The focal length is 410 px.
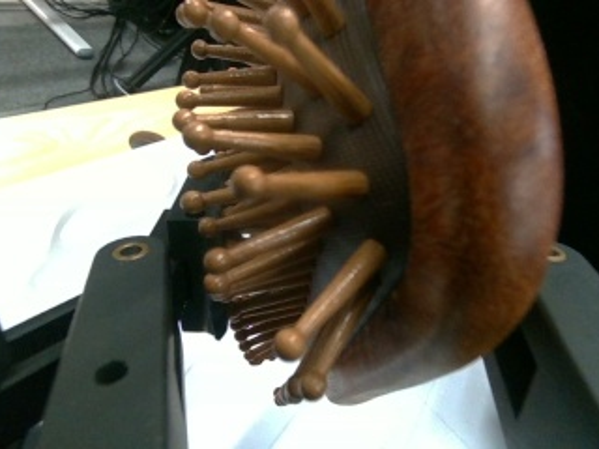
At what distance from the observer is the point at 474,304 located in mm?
57

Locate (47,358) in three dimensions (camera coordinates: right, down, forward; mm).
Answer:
(-43, 23, 67)

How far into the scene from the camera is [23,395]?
0.064m

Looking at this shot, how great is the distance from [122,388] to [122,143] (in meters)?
0.451

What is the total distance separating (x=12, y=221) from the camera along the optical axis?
1.046 ft

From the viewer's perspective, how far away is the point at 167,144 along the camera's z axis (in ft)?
1.510

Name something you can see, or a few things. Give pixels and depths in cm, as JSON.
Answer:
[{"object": "brush", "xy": [444, 178], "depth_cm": 5.3}]

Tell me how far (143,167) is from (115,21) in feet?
5.662

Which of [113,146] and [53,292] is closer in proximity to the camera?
[53,292]

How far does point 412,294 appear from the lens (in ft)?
0.205

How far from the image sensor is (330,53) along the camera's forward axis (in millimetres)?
74

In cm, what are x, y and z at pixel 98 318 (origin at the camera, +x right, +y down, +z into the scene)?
(-3.2, 1.5, 6.5)

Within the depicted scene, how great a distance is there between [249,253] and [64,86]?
5.349ft

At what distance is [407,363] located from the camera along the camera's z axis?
70 mm

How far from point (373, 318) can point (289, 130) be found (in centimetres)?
4.4

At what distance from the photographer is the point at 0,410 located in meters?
0.062

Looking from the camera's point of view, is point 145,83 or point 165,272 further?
point 145,83

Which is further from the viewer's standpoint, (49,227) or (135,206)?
(135,206)
